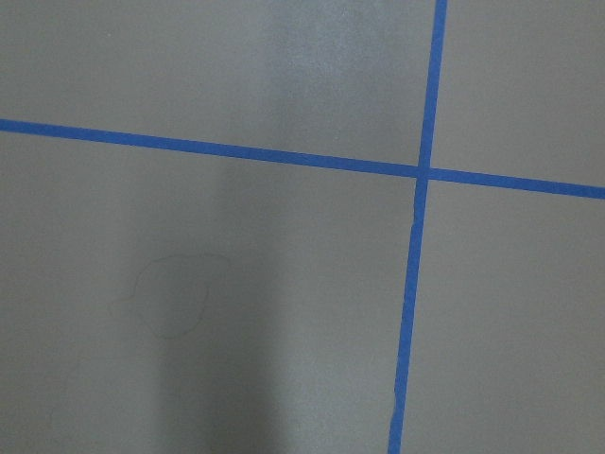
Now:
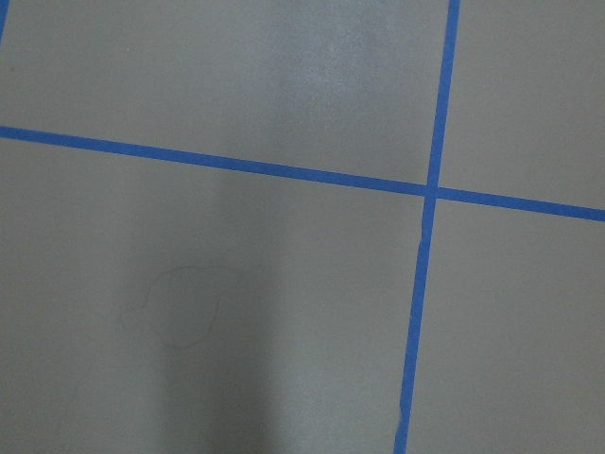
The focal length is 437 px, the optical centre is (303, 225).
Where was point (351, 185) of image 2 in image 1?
[340, 168]
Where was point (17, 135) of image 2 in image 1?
out of view
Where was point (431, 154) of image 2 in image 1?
[422, 134]
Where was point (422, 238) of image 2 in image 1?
[414, 221]
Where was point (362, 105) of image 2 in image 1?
[351, 85]
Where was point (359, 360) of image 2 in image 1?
[352, 346]
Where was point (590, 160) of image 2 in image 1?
[586, 136]
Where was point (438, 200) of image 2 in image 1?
[430, 181]
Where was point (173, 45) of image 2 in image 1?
[155, 29]
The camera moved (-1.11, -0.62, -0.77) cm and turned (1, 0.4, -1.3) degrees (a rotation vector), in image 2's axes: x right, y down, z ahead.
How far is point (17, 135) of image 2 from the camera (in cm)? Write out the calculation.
Match in image 1: out of view, so can't triangulate
Depth ≈ 38.1 cm
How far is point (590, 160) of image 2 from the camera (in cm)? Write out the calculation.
Match in image 1: (586, 136)
Lens distortion: small
Without the rotation = (586, 136) rotated by (-1, -0.4, 1.3) degrees = (583, 151)
Shift in y = 151 - 160 = -9 px, too small to triangulate
Depth ≈ 38.2 cm
